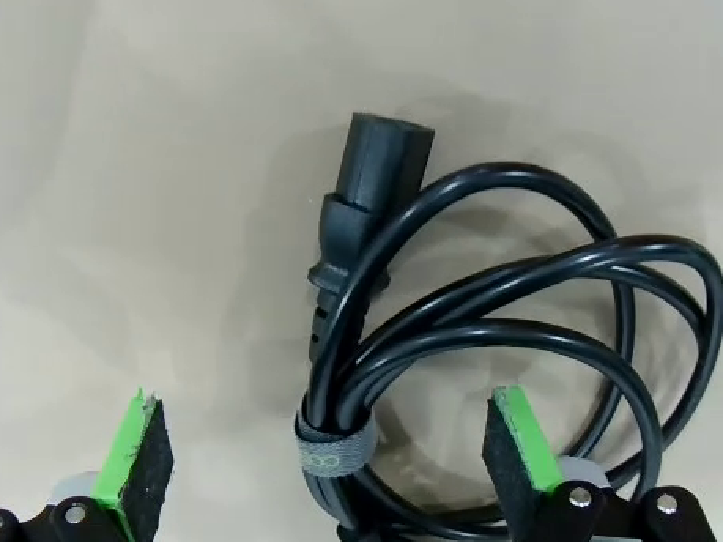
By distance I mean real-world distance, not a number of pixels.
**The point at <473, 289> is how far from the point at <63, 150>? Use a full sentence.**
The distance of the point at <63, 150> from the point at <473, 289> is about 110 mm.

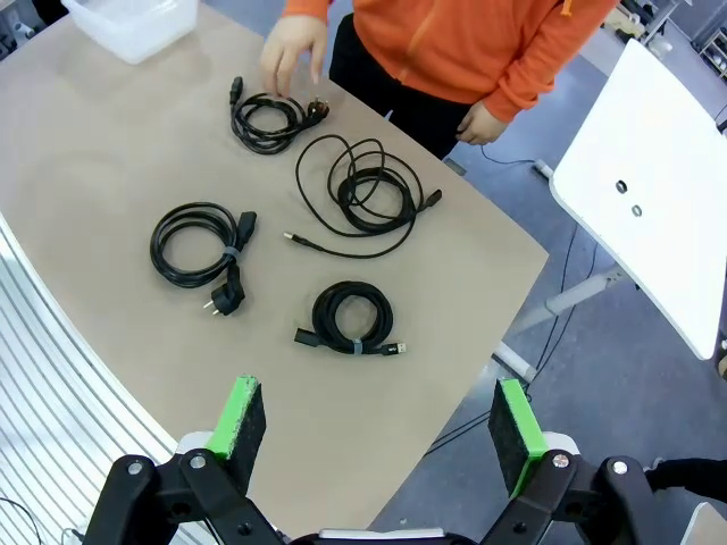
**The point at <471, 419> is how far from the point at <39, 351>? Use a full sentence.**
The distance of the point at <39, 351> from the point at <471, 419> is about 1391 mm.

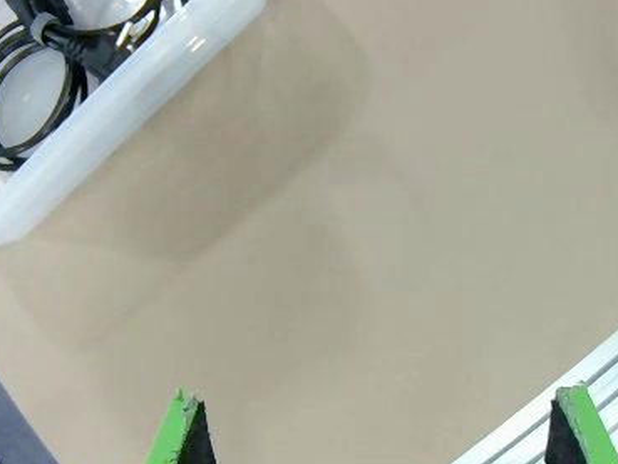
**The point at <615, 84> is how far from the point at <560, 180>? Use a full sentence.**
The distance of the point at <560, 180> from the point at <615, 84> is about 91 mm.

